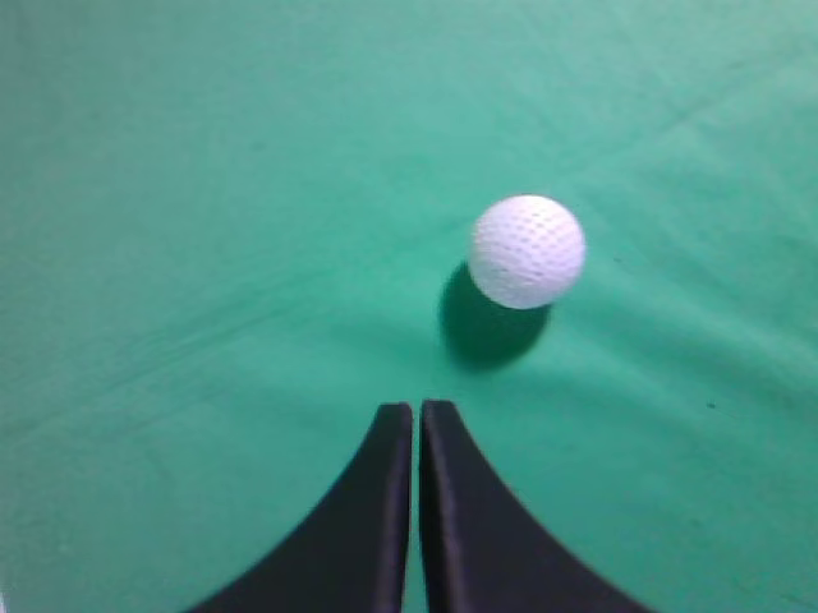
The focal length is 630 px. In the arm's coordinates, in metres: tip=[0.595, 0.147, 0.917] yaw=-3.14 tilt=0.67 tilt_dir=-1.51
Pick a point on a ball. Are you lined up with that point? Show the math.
Ball: pixel (527, 258)
Going straight down, the gripper lands at: (429, 464)
Error right in the image: about 0.031 m
Error up in the image: about 0.063 m
Image right, in the arm's axes = (cos(yaw), sin(yaw)) = (cos(-3.14), sin(-3.14)) = (-1.000, -0.002)
Image up, in the arm's axes = (-sin(yaw), cos(yaw)) = (0.002, -1.000)
Move = error right * image right + error up * image up = 0.031 * (-1.000, -0.002) + 0.063 * (0.002, -1.000) = (-0.031, -0.063) m
Goal = tip + move = (0.595, 0.147) + (-0.031, -0.063) = (0.564, 0.084) m
Distance to move = sqrt((-0.031)^2 + (-0.063)^2) = 0.070 m
Lined up (within 0.02 m)? 0.070 >= 0.02, so no
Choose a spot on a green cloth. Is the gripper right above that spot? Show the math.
Green cloth: pixel (246, 184)
Going straight down, the gripper lands at: (429, 464)
Error right in the image: about -0.074 m
Error up in the image: about 0.107 m
Image right, in the arm's axes = (cos(yaw), sin(yaw)) = (cos(-3.14), sin(-3.14)) = (-1.000, -0.002)
Image up, in the arm's axes = (-sin(yaw), cos(yaw)) = (0.002, -1.000)
Move = error right * image right + error up * image up = -0.074 * (-1.000, -0.002) + 0.107 * (0.002, -1.000) = (0.074, -0.107) m
Goal = tip + move = (0.595, 0.147) + (0.074, -0.107) = (0.669, 0.040) m
Distance to move = sqrt(0.074^2 + (-0.107)^2) = 0.130 m
Lined up (within 0.02 m)? 0.130 >= 0.02, so no
